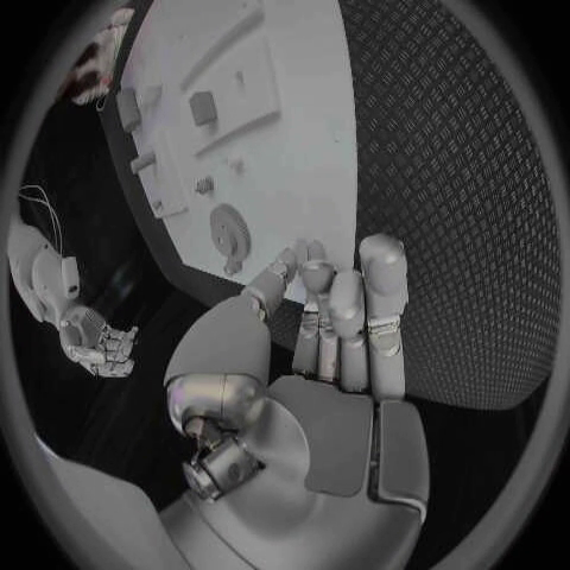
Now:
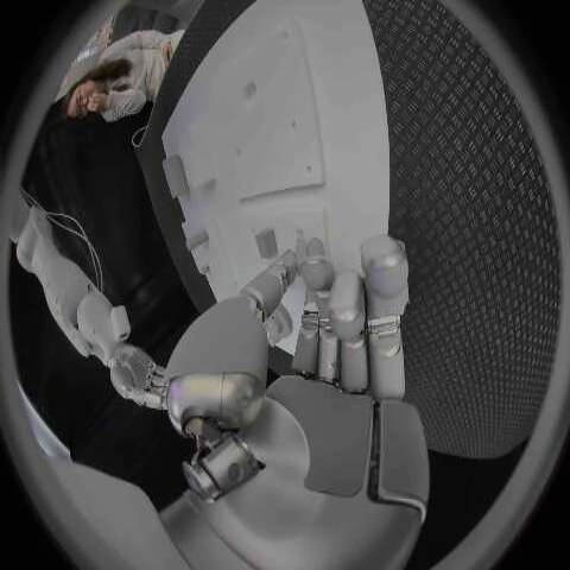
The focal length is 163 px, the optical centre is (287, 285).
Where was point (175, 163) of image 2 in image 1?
[127, 92]
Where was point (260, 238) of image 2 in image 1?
[194, 95]
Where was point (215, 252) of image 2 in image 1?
[164, 173]
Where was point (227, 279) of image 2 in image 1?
[179, 206]
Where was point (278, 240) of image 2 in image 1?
[217, 100]
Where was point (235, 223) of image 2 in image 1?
[180, 122]
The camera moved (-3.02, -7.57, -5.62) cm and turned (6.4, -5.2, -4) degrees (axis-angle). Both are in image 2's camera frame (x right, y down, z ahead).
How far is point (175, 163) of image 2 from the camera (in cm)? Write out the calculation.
Same point in image 1: (127, 92)
Lens distortion: too large to triangulate
Depth: about 20.6 cm
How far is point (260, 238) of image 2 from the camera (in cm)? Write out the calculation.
Same point in image 1: (194, 95)
Lens distortion: too large to triangulate
Depth: about 15.5 cm
